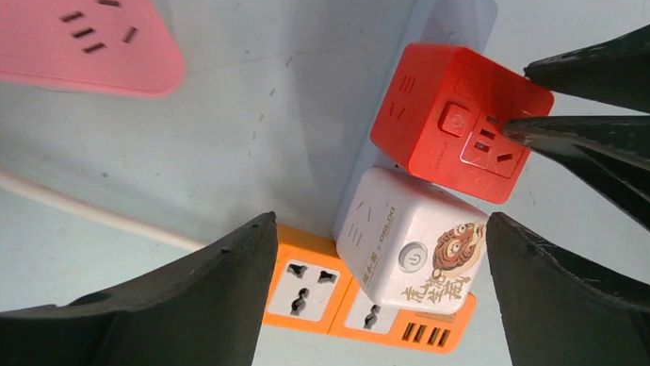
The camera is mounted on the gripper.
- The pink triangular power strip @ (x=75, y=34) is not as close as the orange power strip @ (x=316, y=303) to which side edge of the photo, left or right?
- right
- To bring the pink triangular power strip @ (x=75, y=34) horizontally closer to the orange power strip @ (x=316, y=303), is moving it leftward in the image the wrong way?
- yes
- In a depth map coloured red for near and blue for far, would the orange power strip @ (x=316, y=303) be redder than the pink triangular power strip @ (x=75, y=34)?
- no
